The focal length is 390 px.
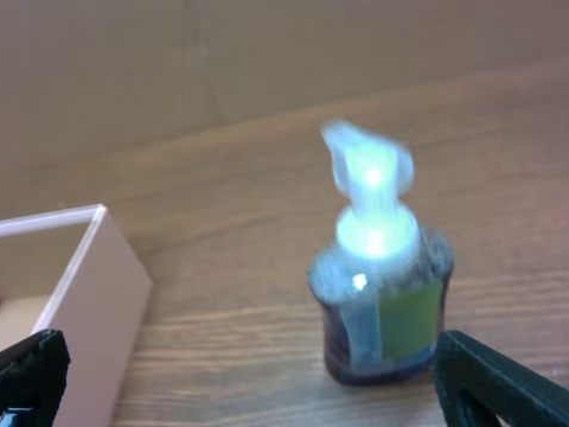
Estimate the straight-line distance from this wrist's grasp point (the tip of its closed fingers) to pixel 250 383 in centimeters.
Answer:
21.1

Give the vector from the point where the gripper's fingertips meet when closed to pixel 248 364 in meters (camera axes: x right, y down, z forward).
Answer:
(-0.018, 0.082, 0.201)

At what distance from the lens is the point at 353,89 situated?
1.940 ft

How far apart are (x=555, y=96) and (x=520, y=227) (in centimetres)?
24.4

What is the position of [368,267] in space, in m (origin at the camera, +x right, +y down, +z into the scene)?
(0.042, 0.028, 0.204)

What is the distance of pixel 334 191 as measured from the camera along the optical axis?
0.437 metres

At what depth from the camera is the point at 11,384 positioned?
0.228 feet

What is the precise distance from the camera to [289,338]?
1.006 feet

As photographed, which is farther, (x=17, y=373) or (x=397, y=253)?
(x=397, y=253)

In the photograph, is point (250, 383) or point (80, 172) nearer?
point (250, 383)

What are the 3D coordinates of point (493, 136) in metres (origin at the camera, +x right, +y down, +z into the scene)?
(0.235, -0.087, 0.459)

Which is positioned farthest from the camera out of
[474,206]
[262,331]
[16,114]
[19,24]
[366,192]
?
[16,114]

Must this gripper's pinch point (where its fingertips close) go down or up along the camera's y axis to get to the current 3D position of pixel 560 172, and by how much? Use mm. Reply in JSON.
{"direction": "up", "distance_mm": 74}

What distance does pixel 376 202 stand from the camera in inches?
7.24

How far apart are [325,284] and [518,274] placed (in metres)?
0.189

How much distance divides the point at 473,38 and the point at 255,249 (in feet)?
1.424

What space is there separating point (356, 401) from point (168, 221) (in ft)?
0.954

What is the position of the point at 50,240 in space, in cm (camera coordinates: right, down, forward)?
(-21.6, 2.5, 33.3)

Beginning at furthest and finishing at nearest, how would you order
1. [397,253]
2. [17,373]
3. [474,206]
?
[474,206], [397,253], [17,373]

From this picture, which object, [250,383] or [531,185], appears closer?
[250,383]

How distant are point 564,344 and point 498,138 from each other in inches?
10.17

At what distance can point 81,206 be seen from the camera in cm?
51.6

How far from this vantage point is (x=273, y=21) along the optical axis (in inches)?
20.56

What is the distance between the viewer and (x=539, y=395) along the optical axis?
66 millimetres

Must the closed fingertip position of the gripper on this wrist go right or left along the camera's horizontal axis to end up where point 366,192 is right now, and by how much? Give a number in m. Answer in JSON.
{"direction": "right", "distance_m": 0.047}

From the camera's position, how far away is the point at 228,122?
0.613 metres

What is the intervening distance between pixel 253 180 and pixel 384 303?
0.302 m
